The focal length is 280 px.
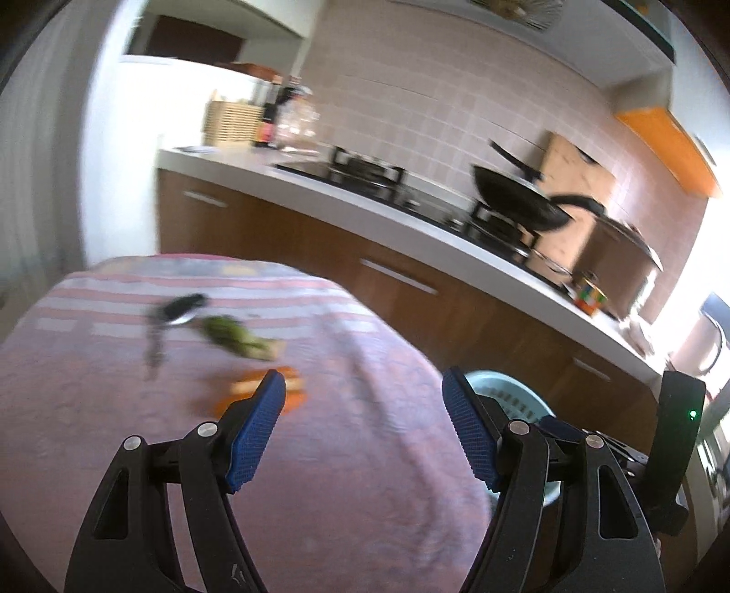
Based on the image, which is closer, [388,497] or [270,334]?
[388,497]

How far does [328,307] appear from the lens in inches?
14.97

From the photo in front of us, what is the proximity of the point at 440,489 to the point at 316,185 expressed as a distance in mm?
519

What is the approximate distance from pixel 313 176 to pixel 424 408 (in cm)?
48.5

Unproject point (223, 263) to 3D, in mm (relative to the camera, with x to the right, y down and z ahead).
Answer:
(-211, -58, 379)

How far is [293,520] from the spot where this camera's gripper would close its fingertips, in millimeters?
145

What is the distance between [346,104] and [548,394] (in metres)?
1.134

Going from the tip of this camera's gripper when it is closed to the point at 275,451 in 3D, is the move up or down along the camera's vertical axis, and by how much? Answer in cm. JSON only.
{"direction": "down", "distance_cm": 9.1}

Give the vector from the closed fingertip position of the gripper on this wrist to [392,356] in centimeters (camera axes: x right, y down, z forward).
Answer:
(3.5, 3.5, 22.3)

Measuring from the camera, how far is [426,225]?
50.0cm

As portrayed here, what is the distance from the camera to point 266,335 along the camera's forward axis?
1.003ft

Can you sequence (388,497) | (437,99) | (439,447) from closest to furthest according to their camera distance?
1. (388,497)
2. (439,447)
3. (437,99)

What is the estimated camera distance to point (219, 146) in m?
0.642

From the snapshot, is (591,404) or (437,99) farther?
(437,99)

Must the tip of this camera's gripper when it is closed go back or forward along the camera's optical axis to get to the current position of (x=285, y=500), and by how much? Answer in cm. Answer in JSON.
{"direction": "forward", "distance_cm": 4.2}

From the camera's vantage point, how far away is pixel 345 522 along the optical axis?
17.2 cm

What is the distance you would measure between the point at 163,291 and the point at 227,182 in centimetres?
33.1

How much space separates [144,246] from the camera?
61.5cm

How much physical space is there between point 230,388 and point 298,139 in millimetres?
933

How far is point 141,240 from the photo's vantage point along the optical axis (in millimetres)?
591

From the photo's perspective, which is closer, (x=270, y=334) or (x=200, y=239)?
(x=270, y=334)

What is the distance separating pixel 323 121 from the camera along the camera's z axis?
91.8 cm

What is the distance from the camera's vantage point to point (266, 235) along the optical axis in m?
0.550

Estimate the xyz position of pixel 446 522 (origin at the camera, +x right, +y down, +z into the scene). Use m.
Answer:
(0.074, 0.201, 0.189)

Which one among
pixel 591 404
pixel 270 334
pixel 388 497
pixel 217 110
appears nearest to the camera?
pixel 388 497

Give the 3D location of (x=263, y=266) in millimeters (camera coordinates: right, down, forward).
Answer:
(-154, -54, 406)

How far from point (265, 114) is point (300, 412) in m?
0.926
